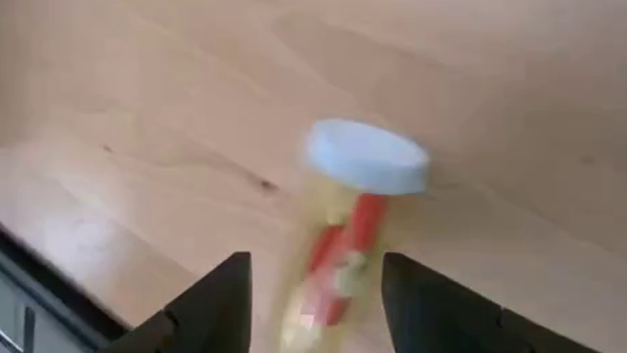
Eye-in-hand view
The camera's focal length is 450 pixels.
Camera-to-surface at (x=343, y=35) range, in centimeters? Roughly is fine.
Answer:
approx. 12 cm
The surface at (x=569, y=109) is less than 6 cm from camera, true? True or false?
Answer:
false
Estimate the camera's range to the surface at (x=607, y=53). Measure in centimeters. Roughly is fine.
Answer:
approx. 9 cm
